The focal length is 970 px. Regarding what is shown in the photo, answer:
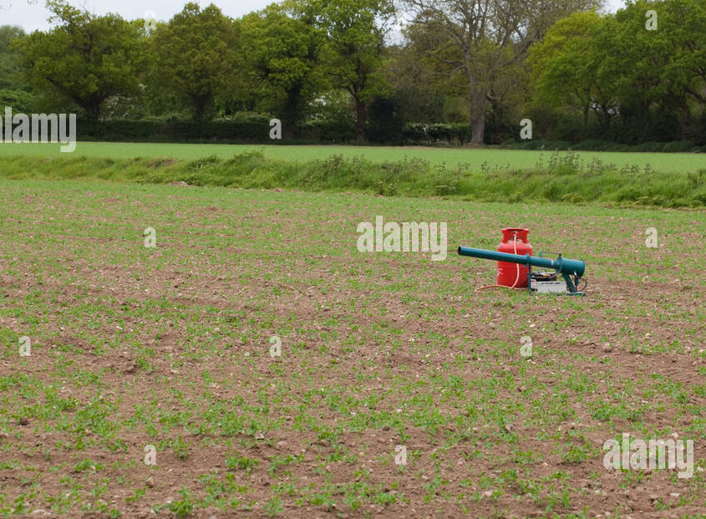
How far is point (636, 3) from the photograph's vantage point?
72.7m

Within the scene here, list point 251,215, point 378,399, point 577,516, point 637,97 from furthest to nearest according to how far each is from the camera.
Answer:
point 637,97, point 251,215, point 378,399, point 577,516

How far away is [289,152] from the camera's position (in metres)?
51.5

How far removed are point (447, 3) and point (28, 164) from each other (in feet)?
159

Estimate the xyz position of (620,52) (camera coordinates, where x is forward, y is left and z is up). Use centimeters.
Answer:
(7126, -1978, 1533)

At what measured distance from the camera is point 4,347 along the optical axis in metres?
10.5

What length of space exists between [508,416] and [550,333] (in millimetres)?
3236

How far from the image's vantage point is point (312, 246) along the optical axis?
18.0 m

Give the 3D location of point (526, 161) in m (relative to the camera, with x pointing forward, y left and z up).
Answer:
(45.33, -8.16, 4.59)

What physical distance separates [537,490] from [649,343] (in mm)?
4558

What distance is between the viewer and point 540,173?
3062 centimetres

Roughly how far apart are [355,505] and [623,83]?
6918 centimetres

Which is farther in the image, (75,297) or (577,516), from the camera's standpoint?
(75,297)

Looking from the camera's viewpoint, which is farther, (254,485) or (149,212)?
(149,212)

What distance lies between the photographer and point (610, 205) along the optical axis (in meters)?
27.4

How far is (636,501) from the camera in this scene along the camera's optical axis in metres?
6.37

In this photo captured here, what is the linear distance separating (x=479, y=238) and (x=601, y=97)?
60.4 metres

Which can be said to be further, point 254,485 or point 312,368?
point 312,368

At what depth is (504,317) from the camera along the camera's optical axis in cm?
1205

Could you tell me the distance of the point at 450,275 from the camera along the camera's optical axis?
1507 centimetres

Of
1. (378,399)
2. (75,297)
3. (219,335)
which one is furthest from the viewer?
(75,297)

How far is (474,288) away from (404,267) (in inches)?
84.7

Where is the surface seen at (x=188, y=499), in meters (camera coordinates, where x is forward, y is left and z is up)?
(6.45, 1.09, -1.58)
